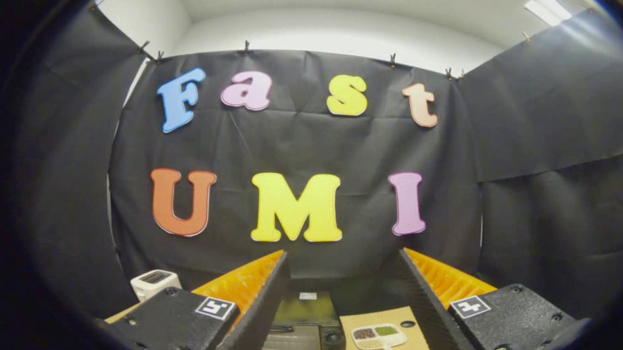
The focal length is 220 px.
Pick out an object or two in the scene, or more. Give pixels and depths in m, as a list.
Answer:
- toaster oven (305, 326): 0.380 m

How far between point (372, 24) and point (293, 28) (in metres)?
0.735

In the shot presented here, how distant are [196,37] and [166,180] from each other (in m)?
1.679

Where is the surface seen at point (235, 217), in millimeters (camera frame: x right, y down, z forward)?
(-298, 185, 789)

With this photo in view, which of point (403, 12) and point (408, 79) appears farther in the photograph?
point (403, 12)

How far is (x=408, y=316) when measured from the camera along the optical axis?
0.585 m

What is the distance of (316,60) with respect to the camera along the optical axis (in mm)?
964

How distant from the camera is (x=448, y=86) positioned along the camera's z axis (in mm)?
980

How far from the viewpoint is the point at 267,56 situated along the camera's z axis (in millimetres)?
943

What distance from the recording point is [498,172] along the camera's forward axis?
0.732m

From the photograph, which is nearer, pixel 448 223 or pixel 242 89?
pixel 448 223

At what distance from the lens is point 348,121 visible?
908 millimetres

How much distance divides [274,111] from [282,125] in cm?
8.2

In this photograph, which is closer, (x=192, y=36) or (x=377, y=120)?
(x=377, y=120)

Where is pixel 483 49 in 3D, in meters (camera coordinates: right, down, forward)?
(2.009, -1.769, 1.543)

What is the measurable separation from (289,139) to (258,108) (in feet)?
0.708

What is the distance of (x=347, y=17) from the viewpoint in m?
1.485

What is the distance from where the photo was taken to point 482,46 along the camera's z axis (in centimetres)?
155.1
